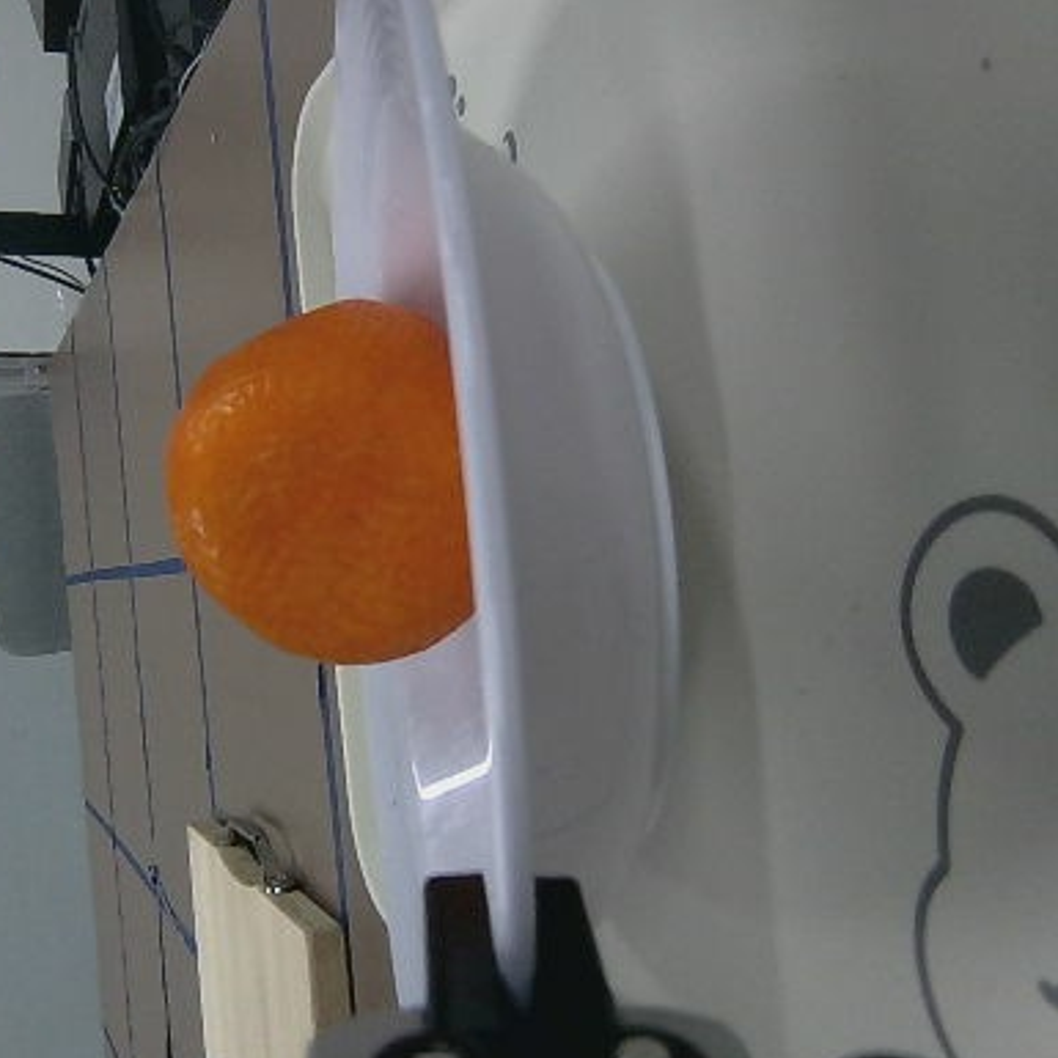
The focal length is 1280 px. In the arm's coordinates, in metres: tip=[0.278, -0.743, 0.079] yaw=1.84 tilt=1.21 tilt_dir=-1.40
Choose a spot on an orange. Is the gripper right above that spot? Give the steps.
Orange: pixel (314, 490)
Going straight down, the gripper lands at: (951, 879)
Offset right in the image ≈ -0.007 m
Offset up in the image ≈ 0.059 m
Image right, in the arm's axes = (cos(yaw), sin(yaw)) = (cos(1.84), sin(1.84)) = (-0.266, 0.964)
Image up, in the arm's axes = (-sin(yaw), cos(yaw)) = (-0.964, -0.266)
Move = offset right · image right + offset up · image up = -0.007 · (-0.266, 0.964) + 0.059 · (-0.964, -0.266) = (-0.055, -0.022) m
Goal = tip + move = (0.278, -0.743) + (-0.055, -0.022) = (0.223, -0.765) m
Length of the move = √((-0.055)² + (-0.022)²) = 0.059 m
Lined up (within 0.02 m)? 0.059 ≥ 0.02, so no
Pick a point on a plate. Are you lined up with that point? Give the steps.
Plate: pixel (498, 746)
Going straight down, the gripper lands at: (951, 879)
Offset right in the image ≈ 0.032 m (as if seen from straight overhead; perspective puts the point's pixel left of the landing spot)
Offset up in the image ≈ 0.035 m
Image right, in the arm's axes = (cos(yaw), sin(yaw)) = (cos(1.84), sin(1.84)) = (-0.266, 0.964)
Image up, in the arm's axes = (-sin(yaw), cos(yaw)) = (-0.964, -0.266)
Move = offset right · image right + offset up · image up = 0.032 · (-0.266, 0.964) + 0.035 · (-0.964, -0.266) = (-0.042, 0.022) m
Goal = tip + move = (0.278, -0.743) + (-0.042, 0.022) = (0.236, -0.721) m
Length of the move = √((-0.042)² + 0.022²) = 0.047 m
Lined up (within 0.02 m)? 0.047 ≥ 0.02, so no
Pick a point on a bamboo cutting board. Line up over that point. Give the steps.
Bamboo cutting board: pixel (273, 965)
Going straight down, the gripper lands at: (951, 879)
Offset right in the image ≈ -0.367 m
Offset up in the image ≈ -0.142 m
Image right, in the arm's axes = (cos(yaw), sin(yaw)) = (cos(1.84), sin(1.84)) = (-0.266, 0.964)
Image up, in the arm's axes = (-sin(yaw), cos(yaw)) = (-0.964, -0.266)
Move = offset right · image right + offset up · image up = -0.367 · (-0.266, 0.964) + (-0.142) · (-0.964, -0.266) = (0.235, -0.316) m
Goal = tip + move = (0.278, -0.743) + (0.235, -0.316) = (0.513, -1.059) m
Length of the move = √(0.235² + (-0.316)²) = 0.394 m
Lined up to begin with (within 0.02 m)? 0.394 ≥ 0.02, so no
